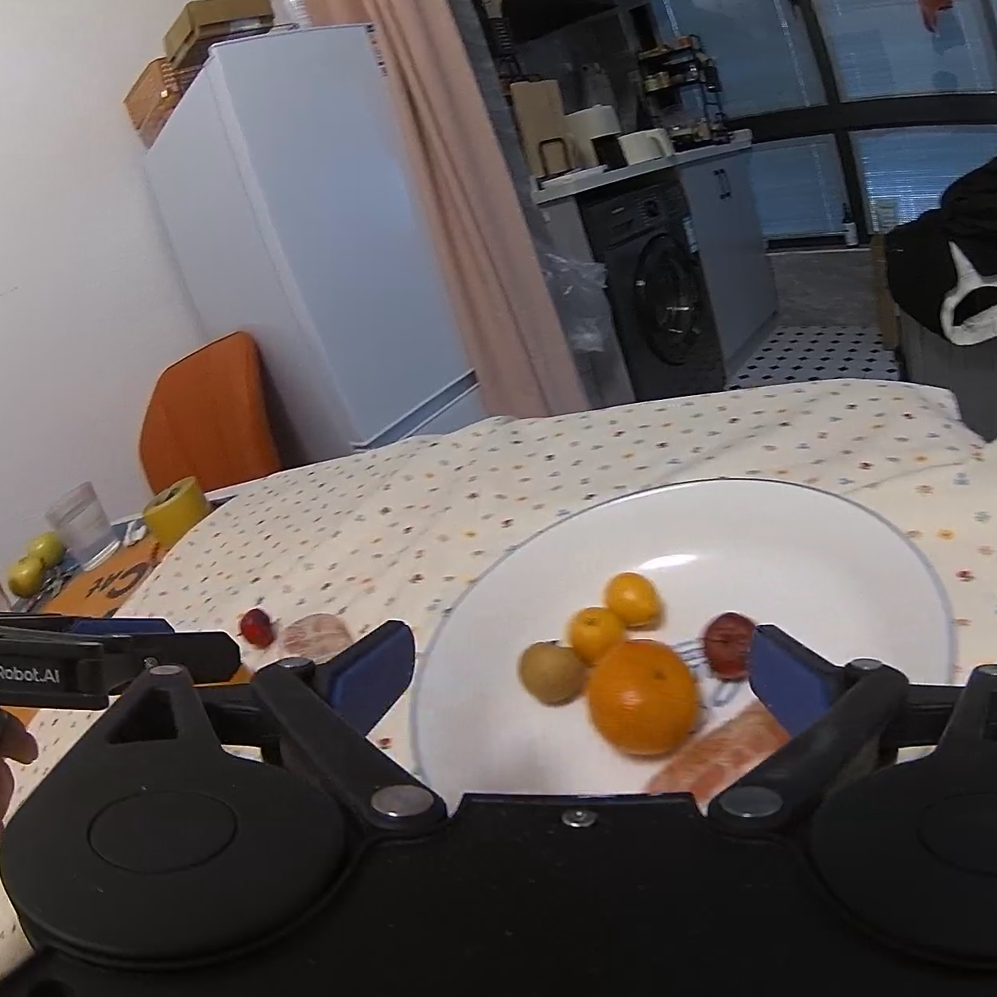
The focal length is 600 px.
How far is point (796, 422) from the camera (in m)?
0.38
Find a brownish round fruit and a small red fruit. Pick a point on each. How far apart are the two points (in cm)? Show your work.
Brownish round fruit: pixel (551, 669), depth ≈ 23.1 cm
Small red fruit: pixel (727, 644), depth ≈ 21.4 cm
Difference across the image ≈ 6.8 cm
Depth difference = 23.1 − 21.4 = 1.7 cm
Total distance = √(difference across the image² + depth difference²) = √(6.8² + 1.7²) = 7.0 cm
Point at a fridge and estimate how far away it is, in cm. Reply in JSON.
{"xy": [300, 226], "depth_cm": 90.4}
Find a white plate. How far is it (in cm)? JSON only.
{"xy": [838, 552], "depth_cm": 23.5}
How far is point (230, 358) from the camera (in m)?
1.06
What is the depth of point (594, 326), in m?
1.51
